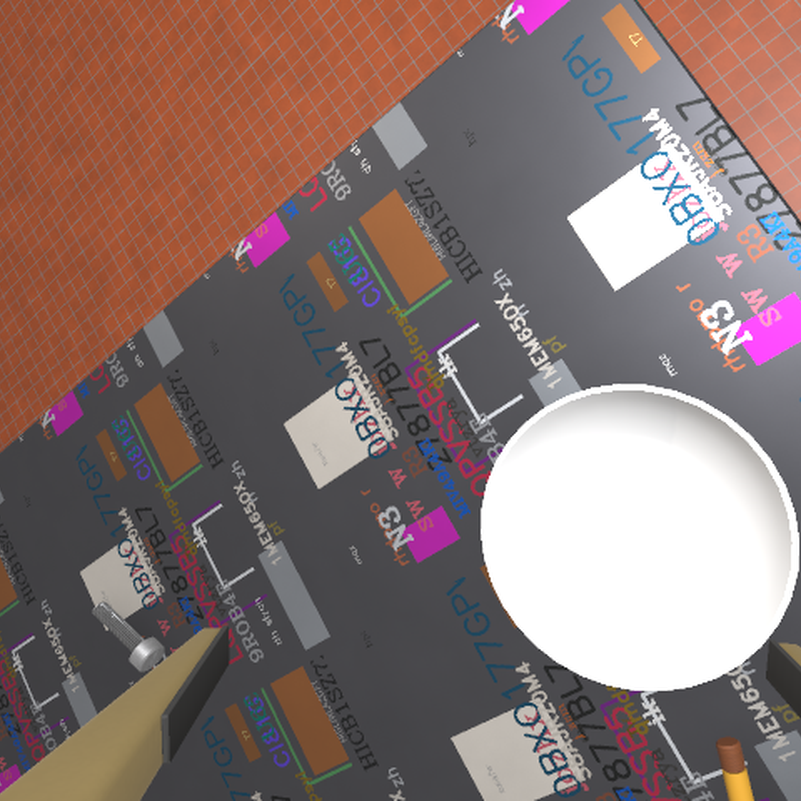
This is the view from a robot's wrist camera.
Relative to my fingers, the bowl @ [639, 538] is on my right.
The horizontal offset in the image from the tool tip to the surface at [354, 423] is 0.066 m to the left.
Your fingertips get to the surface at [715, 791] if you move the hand 0.139 m to the right, 0.205 m down and 0.238 m forward.
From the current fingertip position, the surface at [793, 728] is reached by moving 0.173 m to the right, 0.162 m down and 0.229 m forward.
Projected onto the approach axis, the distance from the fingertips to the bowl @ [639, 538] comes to 0.264 m.
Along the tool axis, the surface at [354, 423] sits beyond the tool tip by 0.340 m.
